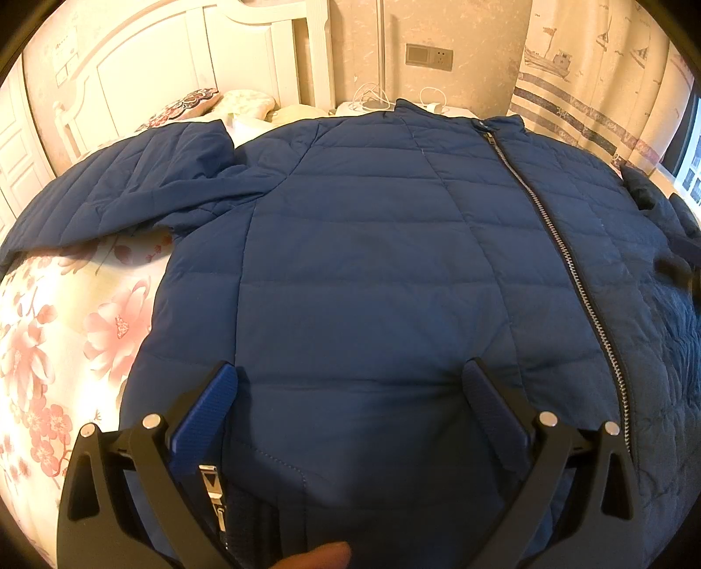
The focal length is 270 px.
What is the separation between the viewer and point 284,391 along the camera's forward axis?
10.1cm

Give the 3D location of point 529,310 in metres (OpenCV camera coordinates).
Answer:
(0.093, 0.012, 0.117)

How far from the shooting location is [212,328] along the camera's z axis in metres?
0.12

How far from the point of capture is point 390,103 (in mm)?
776

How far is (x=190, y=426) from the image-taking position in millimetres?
65

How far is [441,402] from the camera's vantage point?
0.10 metres

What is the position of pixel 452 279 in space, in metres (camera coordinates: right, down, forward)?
(0.052, -0.004, 0.131)

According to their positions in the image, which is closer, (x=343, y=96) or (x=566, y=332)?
(x=566, y=332)

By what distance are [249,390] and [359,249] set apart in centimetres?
9.0

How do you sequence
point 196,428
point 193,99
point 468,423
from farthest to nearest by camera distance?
point 193,99, point 468,423, point 196,428

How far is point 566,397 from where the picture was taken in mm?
87

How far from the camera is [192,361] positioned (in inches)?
4.21

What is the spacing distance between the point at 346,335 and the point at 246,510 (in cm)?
8.6

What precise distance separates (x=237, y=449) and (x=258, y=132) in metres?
0.35

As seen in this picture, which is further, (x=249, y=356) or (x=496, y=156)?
(x=496, y=156)

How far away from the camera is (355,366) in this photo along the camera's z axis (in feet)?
0.35

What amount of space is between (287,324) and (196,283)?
6.2cm

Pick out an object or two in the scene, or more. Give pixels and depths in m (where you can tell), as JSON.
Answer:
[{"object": "white headboard", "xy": [166, 52]}, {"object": "floral sheet", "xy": [65, 332]}, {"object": "curtain", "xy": [587, 83]}, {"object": "silver zipper", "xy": [552, 228], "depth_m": 0.159}, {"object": "dark blue quilted jacket", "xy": [373, 244], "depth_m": 0.146}]
